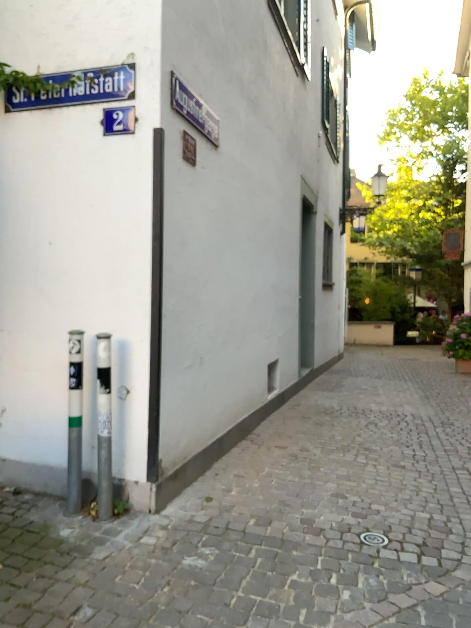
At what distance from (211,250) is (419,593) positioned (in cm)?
253

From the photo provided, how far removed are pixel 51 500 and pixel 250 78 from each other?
12.9 ft

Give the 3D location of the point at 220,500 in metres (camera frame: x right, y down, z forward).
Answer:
(-0.08, 1.16, 3.19)

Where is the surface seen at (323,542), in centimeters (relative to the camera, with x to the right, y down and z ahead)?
(46, 121, 272)

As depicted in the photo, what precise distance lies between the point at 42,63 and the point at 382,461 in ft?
12.2

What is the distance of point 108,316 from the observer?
10.2 feet

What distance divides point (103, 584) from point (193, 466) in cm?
141

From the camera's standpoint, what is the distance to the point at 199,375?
3.71 metres

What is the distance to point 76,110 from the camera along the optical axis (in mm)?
3141

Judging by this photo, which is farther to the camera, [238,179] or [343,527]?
[238,179]

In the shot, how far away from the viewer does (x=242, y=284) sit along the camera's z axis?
4773 millimetres

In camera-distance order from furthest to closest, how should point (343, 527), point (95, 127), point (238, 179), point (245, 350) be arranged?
point (245, 350) → point (238, 179) → point (95, 127) → point (343, 527)

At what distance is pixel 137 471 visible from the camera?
2996mm

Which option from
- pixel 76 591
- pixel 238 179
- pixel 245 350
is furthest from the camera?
pixel 245 350

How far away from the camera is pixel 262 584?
2.32 meters

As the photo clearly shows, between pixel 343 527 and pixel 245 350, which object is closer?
pixel 343 527

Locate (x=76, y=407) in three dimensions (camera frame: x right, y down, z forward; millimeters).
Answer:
(-942, 595, 3146)

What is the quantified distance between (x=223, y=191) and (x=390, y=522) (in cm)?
262

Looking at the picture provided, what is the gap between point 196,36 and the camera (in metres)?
3.58

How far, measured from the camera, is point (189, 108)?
344cm

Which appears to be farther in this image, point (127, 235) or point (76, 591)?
point (127, 235)

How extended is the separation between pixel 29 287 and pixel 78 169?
782mm

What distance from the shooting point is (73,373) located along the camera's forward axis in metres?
3.15
